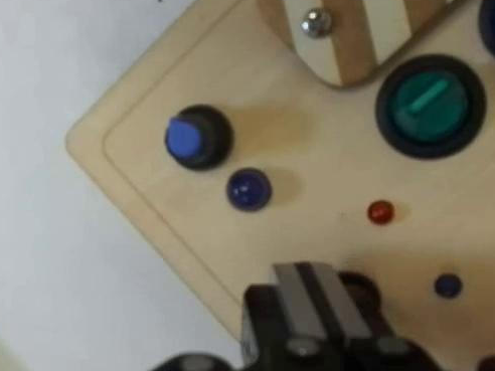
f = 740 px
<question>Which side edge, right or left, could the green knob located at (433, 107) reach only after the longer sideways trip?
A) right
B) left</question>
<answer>B</answer>
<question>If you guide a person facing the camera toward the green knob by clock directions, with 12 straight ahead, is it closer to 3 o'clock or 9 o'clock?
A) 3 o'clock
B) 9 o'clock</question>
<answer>B</answer>
